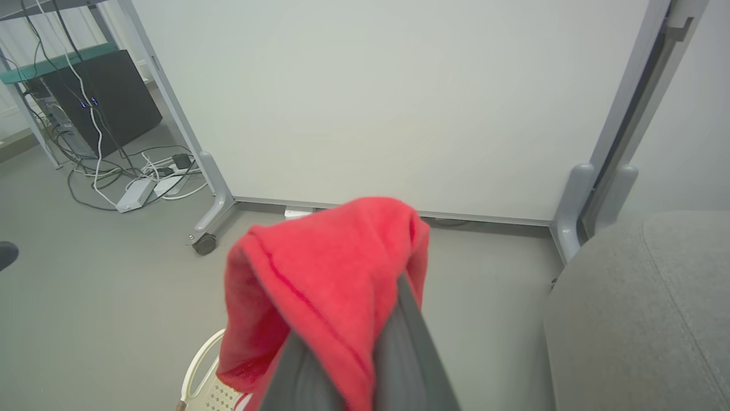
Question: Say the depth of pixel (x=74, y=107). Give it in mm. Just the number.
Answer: 1207

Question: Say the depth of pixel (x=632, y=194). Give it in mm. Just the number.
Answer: 566

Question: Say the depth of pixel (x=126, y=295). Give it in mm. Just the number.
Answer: 731

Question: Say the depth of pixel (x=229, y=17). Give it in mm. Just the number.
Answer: 547

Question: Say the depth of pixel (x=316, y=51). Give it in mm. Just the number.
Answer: 547

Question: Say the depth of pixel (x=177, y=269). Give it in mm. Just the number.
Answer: 784

